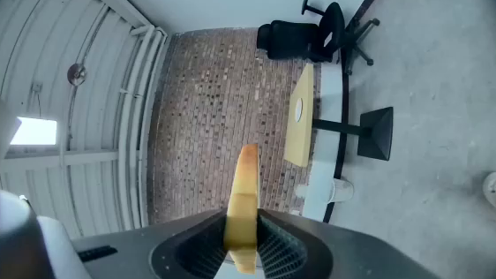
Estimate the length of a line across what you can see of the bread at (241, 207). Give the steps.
Real size ~ 2.3 cm
Edges: (227, 207), (256, 209)
Size in pixels = sqrt((256 - 227)**2 + (209 - 207)**2) = 29 px
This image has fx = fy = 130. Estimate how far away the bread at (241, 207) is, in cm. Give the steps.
Depth = focal length * real size / size in pixels = 130 * 2.3 / 29 = 10.3 cm
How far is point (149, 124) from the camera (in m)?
1.82
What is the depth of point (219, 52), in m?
1.60
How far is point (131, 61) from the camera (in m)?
1.36
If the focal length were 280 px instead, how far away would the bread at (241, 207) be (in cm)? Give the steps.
Depth = focal length * real size / size in pixels = 280 * 2.3 / 29 = 22.2 cm
